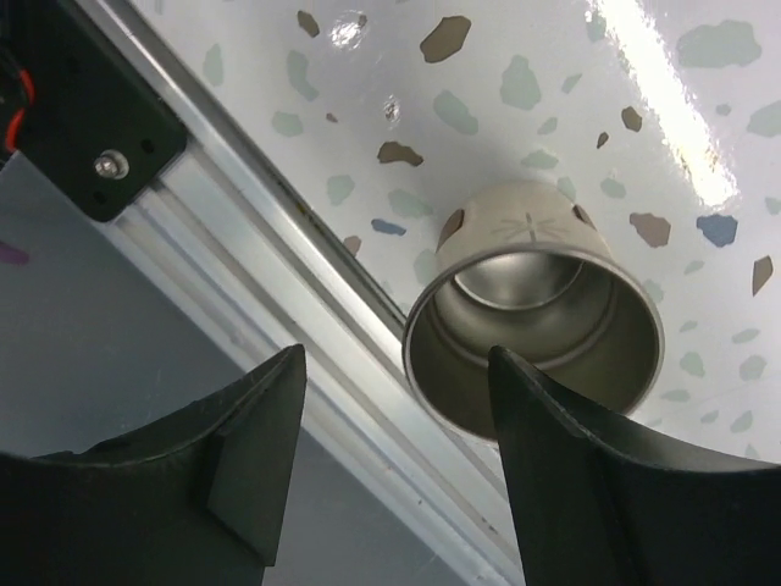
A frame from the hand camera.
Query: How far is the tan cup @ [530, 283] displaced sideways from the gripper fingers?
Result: right by 6.2 cm
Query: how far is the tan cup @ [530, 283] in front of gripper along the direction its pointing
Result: 6.8 cm
